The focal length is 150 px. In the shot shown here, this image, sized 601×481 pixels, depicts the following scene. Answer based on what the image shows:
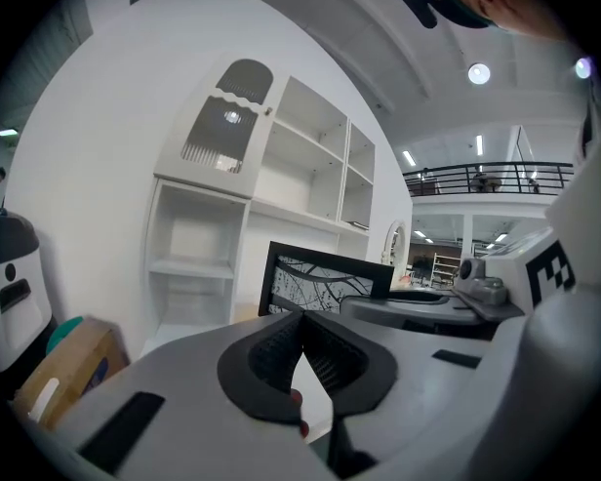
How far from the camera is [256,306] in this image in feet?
2.311

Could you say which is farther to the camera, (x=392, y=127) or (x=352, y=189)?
(x=392, y=127)

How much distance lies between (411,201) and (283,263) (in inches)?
103.26

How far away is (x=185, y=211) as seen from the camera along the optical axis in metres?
0.528

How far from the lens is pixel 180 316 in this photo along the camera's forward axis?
510 mm

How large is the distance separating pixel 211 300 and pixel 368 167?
3.883ft

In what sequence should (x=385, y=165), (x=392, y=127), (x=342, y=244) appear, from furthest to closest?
1. (x=392, y=127)
2. (x=385, y=165)
3. (x=342, y=244)

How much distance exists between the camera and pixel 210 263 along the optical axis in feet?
1.654

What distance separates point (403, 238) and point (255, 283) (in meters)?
1.884

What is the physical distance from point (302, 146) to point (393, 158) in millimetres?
1559

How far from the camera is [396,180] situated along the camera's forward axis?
1.542m

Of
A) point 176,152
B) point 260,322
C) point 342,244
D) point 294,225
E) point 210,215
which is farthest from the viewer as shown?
point 342,244

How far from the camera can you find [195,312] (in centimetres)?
55.5

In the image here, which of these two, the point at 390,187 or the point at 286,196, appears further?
the point at 390,187

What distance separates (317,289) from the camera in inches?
5.99

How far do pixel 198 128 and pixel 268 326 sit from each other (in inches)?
21.31

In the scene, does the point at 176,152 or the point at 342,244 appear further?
the point at 342,244

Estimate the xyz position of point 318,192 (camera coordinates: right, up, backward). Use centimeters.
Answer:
(10.1, 27.0, -80.0)

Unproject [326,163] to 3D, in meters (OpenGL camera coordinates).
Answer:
(0.136, 0.408, -0.716)

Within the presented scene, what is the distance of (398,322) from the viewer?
83 mm

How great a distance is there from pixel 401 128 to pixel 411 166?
1.434m

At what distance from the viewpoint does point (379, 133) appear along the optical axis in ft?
4.097

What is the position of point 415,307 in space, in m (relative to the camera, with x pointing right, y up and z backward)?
(0.079, -0.047, -0.082)
